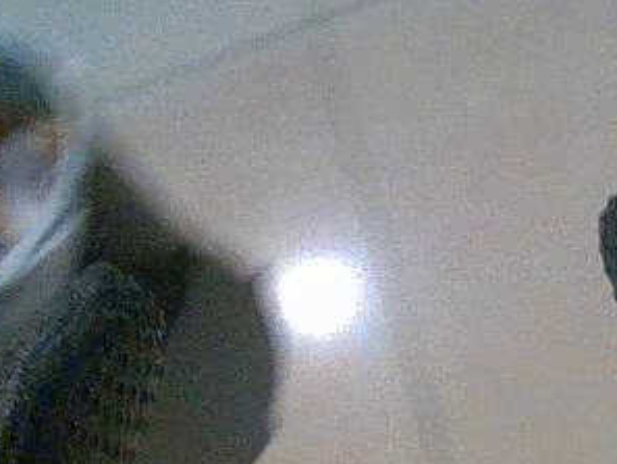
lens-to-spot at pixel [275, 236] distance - 0.876 m
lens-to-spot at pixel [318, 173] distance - 0.886 m
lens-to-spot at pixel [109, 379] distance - 0.086 m
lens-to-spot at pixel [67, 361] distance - 0.079 m
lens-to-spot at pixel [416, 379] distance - 0.780 m
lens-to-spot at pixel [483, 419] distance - 0.749 m
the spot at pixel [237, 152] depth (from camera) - 0.923 m
